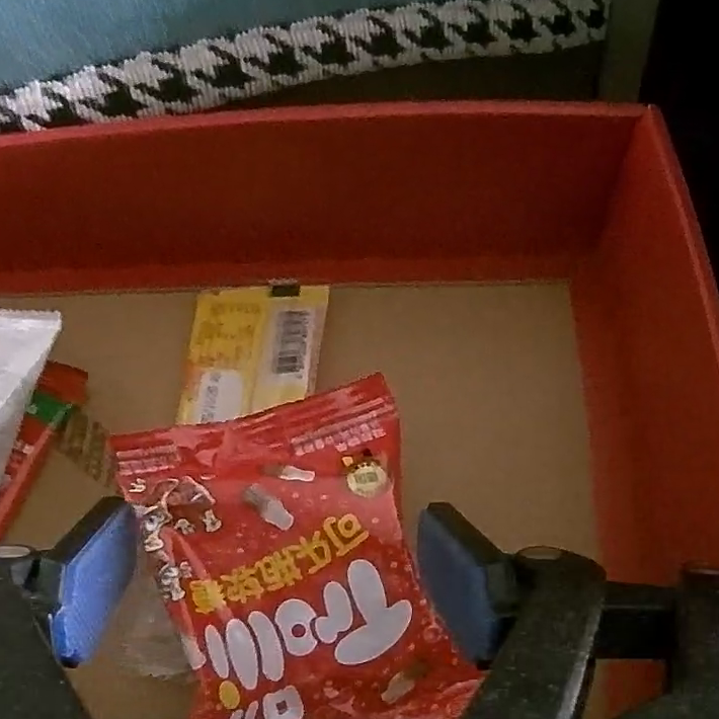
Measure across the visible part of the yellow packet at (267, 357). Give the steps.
True span ~ 4.2 cm
Opposite edges: (189, 344), (316, 365)
Span in pixels = sqrt((316 - 189)**2 + (365 - 344)**2) = 129 px
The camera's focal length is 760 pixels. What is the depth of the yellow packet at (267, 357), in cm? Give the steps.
Distance from the camera = focal length * true span / span in pixels = 760 * 4.2 / 129 = 24.7 cm
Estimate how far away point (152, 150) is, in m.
0.214
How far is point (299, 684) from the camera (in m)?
0.170
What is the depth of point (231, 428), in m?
0.199
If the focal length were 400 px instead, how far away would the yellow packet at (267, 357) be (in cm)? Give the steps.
Distance from the camera = focal length * true span / span in pixels = 400 * 4.2 / 129 = 13.0 cm
